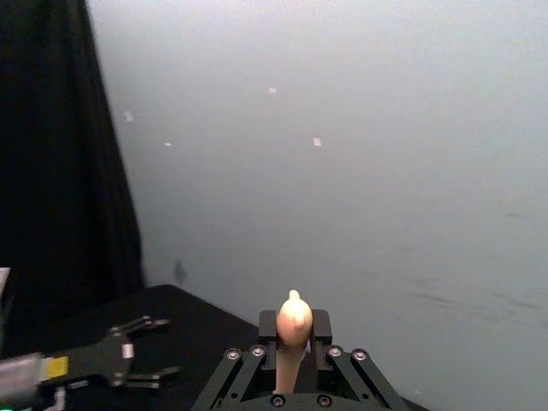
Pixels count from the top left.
Would you say pixel (219, 309) lies more than 20 inches from where the camera is? Return a boolean.
True
distance camera pixel (172, 43)
Answer in inches.
28.4
how far away is pixel (314, 285) from pixel (406, 249)
Answer in inches.
7.1
Would pixel (314, 285) be more than 51 inches from the camera in this shot? Return a boolean.
False
